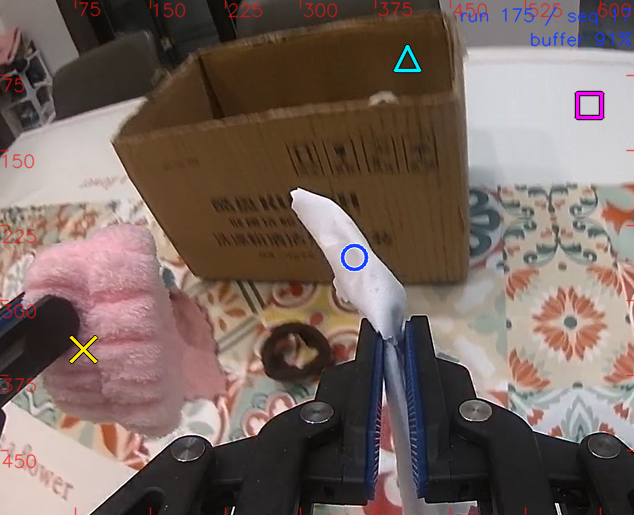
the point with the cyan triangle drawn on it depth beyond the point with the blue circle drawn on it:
0.184 m.
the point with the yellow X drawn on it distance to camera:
0.126 m.
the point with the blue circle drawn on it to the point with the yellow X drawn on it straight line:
0.098 m.
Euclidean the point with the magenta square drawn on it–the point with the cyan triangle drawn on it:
0.252 m.
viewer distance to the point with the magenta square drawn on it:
0.386 m.
